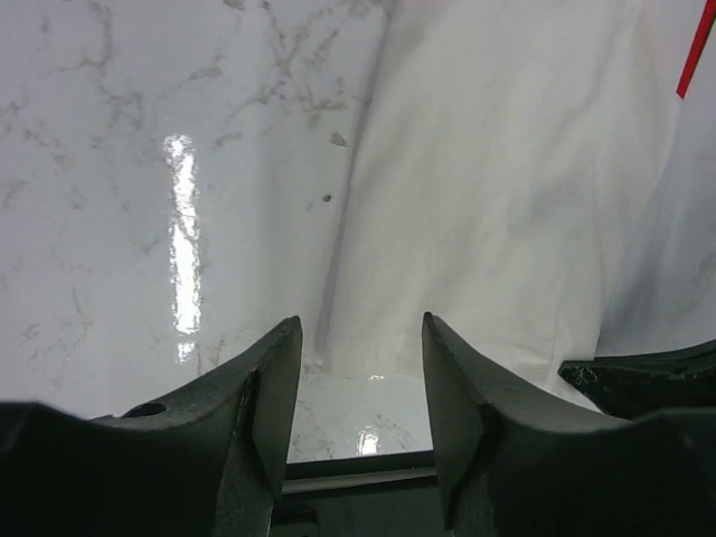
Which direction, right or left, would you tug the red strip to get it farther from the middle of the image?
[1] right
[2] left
1
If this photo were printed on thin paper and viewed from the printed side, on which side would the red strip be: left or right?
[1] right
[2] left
1
